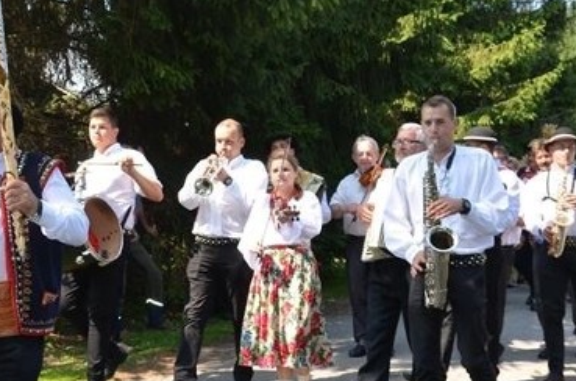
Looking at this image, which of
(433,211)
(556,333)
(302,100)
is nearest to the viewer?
(433,211)

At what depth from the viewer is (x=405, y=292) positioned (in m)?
6.94

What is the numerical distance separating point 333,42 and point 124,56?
3.25m

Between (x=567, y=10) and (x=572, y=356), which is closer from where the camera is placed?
(x=572, y=356)

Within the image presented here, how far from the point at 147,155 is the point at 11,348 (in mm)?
6614

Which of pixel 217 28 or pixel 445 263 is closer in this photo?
pixel 445 263

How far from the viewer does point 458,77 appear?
19219 millimetres

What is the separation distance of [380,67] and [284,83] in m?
3.55

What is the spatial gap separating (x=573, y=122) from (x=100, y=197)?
19.8m

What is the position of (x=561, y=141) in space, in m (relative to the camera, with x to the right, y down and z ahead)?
(2.36, -0.43, 9.18)

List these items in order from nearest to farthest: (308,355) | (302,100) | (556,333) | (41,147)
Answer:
(308,355)
(556,333)
(41,147)
(302,100)

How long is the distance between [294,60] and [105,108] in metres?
4.41

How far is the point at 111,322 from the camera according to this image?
302 inches

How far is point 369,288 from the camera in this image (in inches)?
277

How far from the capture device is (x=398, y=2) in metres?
12.2

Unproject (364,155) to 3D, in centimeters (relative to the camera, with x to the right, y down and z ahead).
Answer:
(63, -29, 873)

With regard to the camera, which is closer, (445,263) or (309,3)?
(445,263)

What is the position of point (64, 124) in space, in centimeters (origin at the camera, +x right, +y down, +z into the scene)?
(-225, -67, 1063)

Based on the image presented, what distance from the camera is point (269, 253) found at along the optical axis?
7.38 m

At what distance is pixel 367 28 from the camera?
12082 mm

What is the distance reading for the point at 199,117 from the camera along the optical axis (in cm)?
1093

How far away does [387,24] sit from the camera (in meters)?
12.3

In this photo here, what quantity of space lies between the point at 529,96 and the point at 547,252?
12292 millimetres
